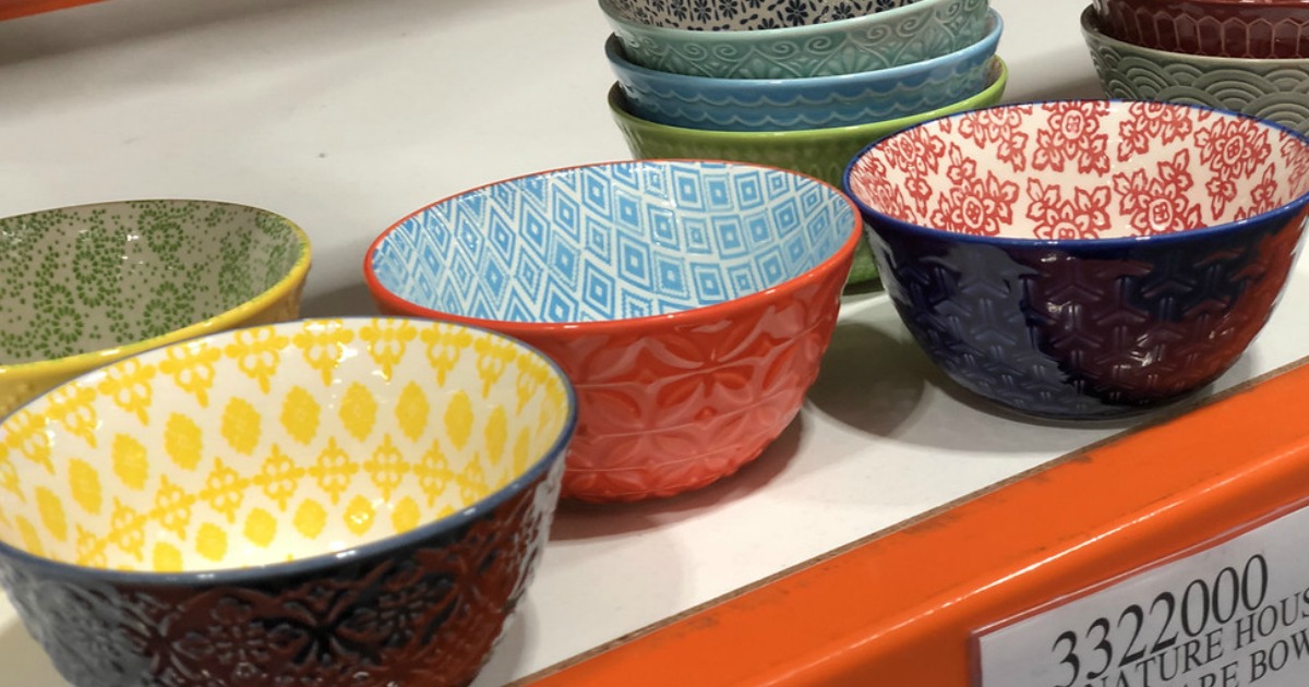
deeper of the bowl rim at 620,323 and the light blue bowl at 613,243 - the light blue bowl
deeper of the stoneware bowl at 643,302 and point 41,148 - point 41,148
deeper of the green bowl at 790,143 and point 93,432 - the green bowl at 790,143
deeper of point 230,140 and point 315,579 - point 230,140
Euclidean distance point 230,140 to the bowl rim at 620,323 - 42.5 cm
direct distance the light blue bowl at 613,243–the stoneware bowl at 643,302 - 2.4 cm
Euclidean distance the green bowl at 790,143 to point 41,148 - 38.7 cm
